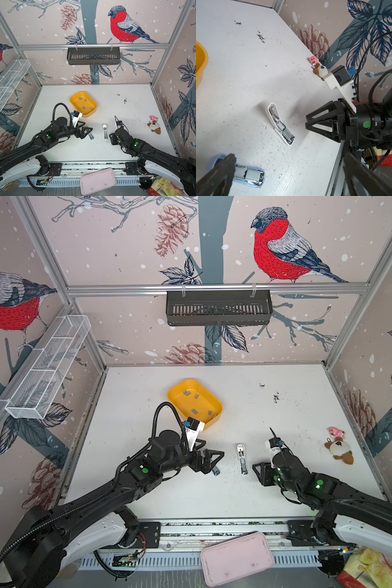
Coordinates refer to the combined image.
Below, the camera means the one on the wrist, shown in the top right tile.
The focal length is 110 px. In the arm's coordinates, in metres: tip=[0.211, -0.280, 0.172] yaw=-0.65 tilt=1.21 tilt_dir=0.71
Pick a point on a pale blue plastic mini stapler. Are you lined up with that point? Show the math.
Pale blue plastic mini stapler: pixel (249, 175)
Spot straight below the gripper: (246, 177)
Gap right in the image ≈ 0.005 m
Gap up in the image ≈ 0.002 m
Image right, in the arm's axes = (cos(yaw), sin(yaw)) = (cos(-0.65), sin(-0.65)) = (0.796, -0.605)
Image up, in the arm's axes = (-sin(yaw), cos(yaw)) = (0.605, 0.796)
Move = gap right * image right + gap up * image up = 0.005 * (0.796, -0.605) + 0.002 * (0.605, 0.796) = (0.005, -0.001) m
Goal = tip + move = (0.211, -0.280) + (0.005, -0.001) = (0.216, -0.281) m
Distance to move = sqrt(0.005^2 + (-0.001)^2) = 0.005 m
Lined up (within 0.02 m)? 0.005 < 0.02, so yes
